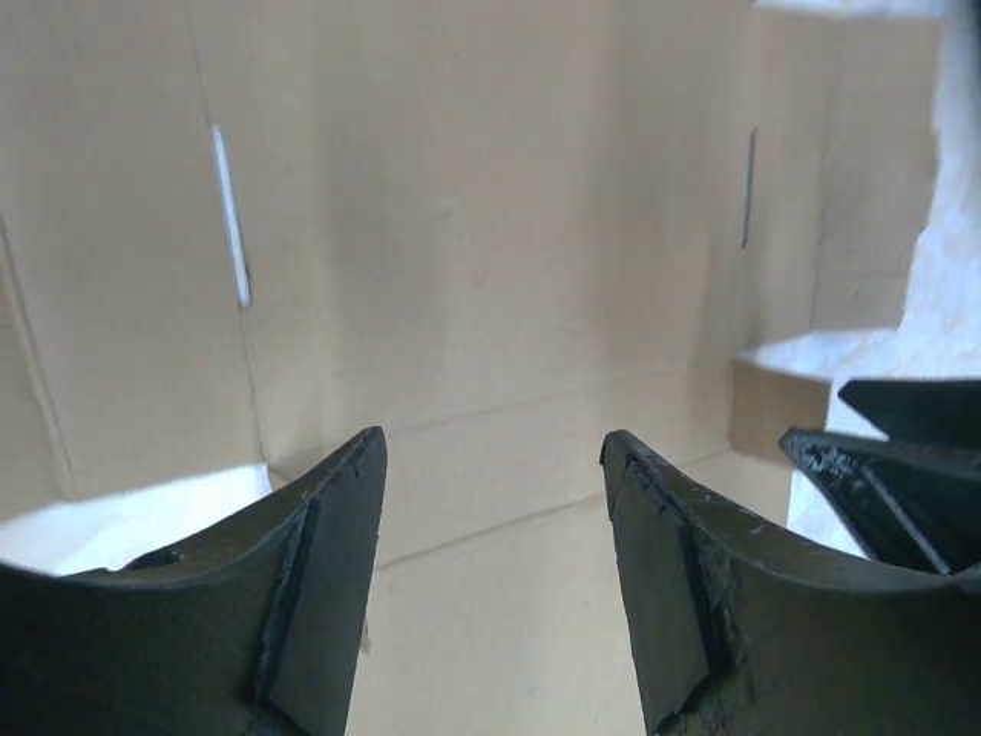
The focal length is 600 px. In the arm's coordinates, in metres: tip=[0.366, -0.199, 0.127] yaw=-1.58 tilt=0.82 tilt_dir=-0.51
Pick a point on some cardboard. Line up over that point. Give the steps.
Cardboard: at (492, 192)
Going straight down, the gripper lands at: (382, 375)
Gap right in the picture ≈ 0.048 m
Gap up in the picture ≈ 0.074 m
Picture right, in the arm's axes = (cos(yaw), sin(yaw)) = (cos(-1.58), sin(-1.58)) = (-0.009, -1.000)
Picture up, in the arm's axes = (-sin(yaw), cos(yaw)) = (1.000, -0.009)
Move = gap right × picture right + gap up × picture up = 0.048 × (-0.009, -1.000) + 0.074 × (1.000, -0.009) = (0.074, -0.049) m
New position = tip + move = (0.366, -0.199) + (0.074, -0.049) = (0.440, -0.248) m
Length of the move = √(0.074² + (-0.049)²) = 0.089 m
Lined up before the move (within 0.02 m)? 0.089 ≥ 0.02, so no
